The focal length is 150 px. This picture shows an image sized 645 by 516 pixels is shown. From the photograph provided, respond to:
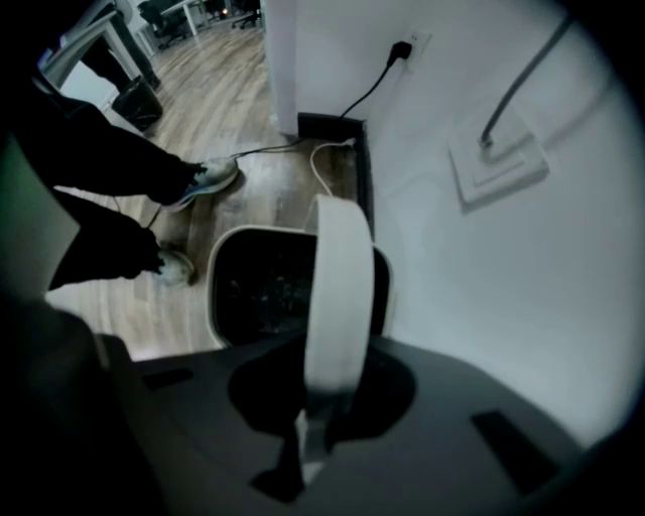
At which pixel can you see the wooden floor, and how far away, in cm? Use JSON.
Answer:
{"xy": [272, 191], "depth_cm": 41.9}

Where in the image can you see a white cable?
(312, 165)

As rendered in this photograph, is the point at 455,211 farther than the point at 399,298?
No

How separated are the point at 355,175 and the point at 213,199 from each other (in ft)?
1.499

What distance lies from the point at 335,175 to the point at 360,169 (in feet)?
0.264

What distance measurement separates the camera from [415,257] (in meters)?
0.206

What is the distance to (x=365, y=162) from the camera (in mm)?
383

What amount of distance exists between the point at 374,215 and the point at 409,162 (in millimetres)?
159

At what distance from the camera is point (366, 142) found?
1.258 feet

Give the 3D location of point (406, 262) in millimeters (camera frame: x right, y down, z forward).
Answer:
(135, 12, 228)

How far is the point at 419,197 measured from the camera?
0.196m

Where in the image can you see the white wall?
(484, 302)

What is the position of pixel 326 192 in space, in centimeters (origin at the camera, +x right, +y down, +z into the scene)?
(0.8, -18.8, 43.7)

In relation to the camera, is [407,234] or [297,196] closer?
[407,234]

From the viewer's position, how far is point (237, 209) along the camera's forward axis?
402mm

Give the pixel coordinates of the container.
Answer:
(257, 292)

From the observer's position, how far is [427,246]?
0.180m

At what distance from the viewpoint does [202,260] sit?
37.7cm

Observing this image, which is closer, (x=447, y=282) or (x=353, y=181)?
(x=447, y=282)

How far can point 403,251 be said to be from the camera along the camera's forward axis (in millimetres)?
237

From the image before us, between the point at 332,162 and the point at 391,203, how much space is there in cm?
28.2

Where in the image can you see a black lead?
[370,92]
